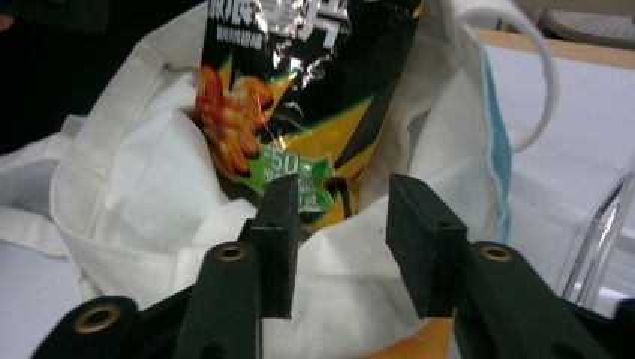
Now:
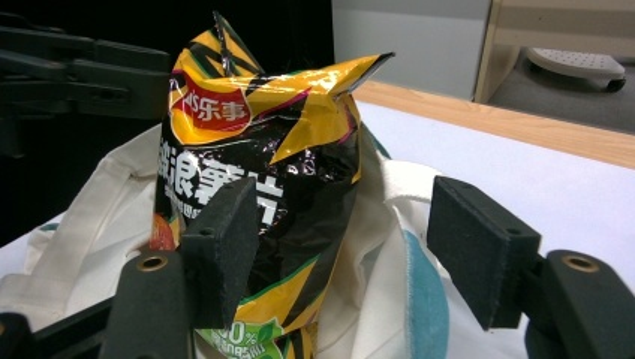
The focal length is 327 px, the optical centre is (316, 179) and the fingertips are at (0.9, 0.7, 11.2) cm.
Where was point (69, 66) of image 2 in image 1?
out of view
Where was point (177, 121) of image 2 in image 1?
out of view
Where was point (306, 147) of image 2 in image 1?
out of view
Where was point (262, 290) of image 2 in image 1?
[319, 120]
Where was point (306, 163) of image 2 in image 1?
out of view
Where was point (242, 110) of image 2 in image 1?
out of view
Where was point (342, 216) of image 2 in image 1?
[401, 51]
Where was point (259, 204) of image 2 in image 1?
[322, 28]
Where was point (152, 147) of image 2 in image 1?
[191, 30]
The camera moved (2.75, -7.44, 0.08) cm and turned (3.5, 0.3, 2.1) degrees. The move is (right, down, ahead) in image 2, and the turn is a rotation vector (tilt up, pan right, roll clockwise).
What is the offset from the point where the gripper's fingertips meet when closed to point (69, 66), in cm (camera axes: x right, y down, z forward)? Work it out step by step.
In image 1: out of view, so can't triangulate
Depth by eye ~ 16.1 cm
Right of the camera = (x - centre x) * depth / focal length = (69 - 316) * 16.1 / 327 = -12.2 cm
Down from the camera = (y - centre y) * depth / focal length = (66 - 179) * 16.1 / 327 = -5.6 cm
Offset = (right, down, depth) - fingertips = (-12.2, -5.6, 16.1) - (0.9, 0.7, 11.2) = (-13.1, -6.3, 4.9) cm
Would the fingertips close on that exact spot? no
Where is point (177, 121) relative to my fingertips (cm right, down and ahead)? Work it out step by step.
In image 1: out of view, so can't triangulate
Depth by eye ~ 16.3 cm
Right of the camera = (x - centre x) * depth / focal length = (177 - 316) * 16.3 / 327 = -6.9 cm
Down from the camera = (y - centre y) * depth / focal length = (121 - 179) * 16.3 / 327 = -2.9 cm
Offset = (right, down, depth) - fingertips = (-6.9, -2.9, 16.3) - (0.9, 0.7, 11.2) = (-7.8, -3.6, 5.1) cm
Would the fingertips close on that exact spot? no
